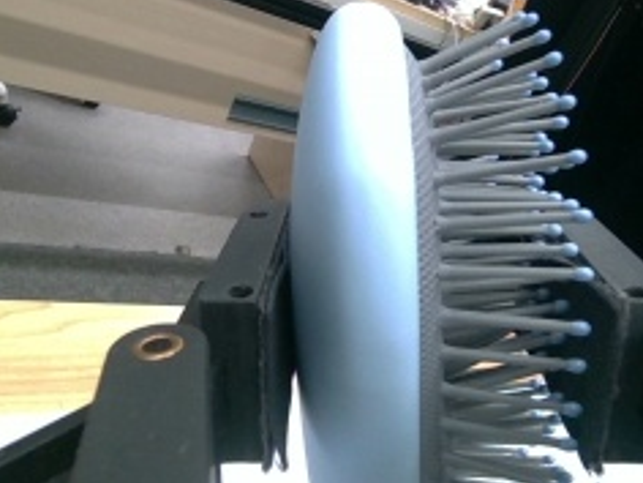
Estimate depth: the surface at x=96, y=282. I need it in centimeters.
131.4

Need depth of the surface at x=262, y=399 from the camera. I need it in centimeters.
8.2

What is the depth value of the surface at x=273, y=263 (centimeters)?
9.2

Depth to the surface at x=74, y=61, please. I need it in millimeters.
1199

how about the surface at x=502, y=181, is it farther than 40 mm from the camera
Yes

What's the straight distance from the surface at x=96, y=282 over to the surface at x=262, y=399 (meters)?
1.322

